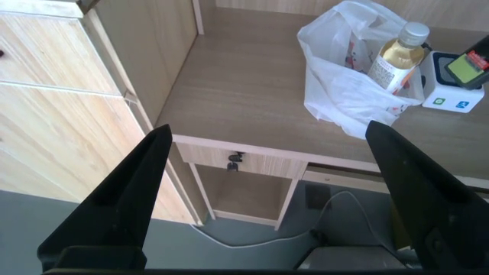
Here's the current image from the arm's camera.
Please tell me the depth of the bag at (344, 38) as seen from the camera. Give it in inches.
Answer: 23
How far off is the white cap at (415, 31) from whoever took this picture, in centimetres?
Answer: 39
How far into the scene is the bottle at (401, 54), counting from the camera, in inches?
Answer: 16
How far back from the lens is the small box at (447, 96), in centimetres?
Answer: 49
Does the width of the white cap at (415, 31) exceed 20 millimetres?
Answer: yes
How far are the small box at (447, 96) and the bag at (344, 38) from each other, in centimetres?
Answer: 24
